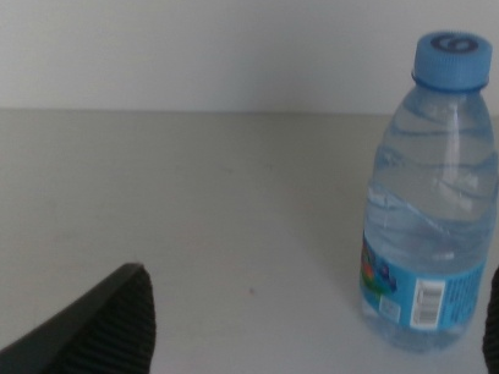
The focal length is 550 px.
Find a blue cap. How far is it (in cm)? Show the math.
Pixel: (453, 51)
Edge pixels: (416, 56), (490, 66)
Size in the image = sqrt((490 - 416)^2 + (66 - 56)^2) = 75 px
Physical size ≈ 3.1 cm
Depth = focal length * physical size / size in the image = 550 * 3.1 / 75 = 22.7 cm
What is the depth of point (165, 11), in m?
0.473
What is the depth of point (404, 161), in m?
0.262
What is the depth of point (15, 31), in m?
0.485
